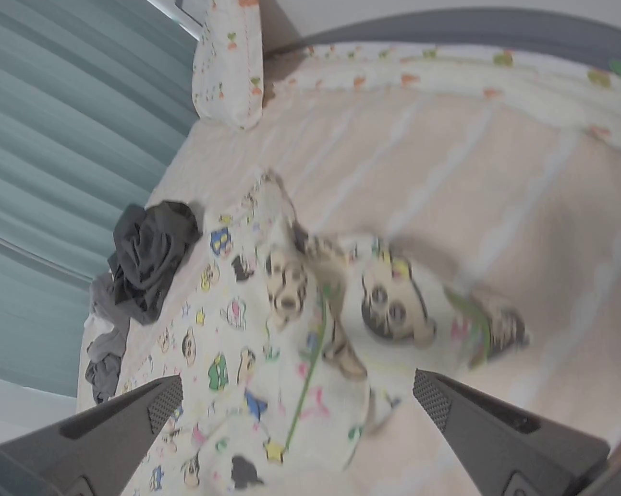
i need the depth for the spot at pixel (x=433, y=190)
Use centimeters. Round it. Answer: 20 cm
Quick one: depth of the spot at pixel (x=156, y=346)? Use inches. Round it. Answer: 14 in
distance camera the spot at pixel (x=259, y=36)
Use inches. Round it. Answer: 18 in
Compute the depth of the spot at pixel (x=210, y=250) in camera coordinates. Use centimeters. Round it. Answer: 35 cm
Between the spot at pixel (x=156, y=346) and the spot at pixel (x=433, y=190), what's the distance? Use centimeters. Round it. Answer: 46 cm
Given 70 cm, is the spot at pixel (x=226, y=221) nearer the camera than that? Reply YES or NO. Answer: YES
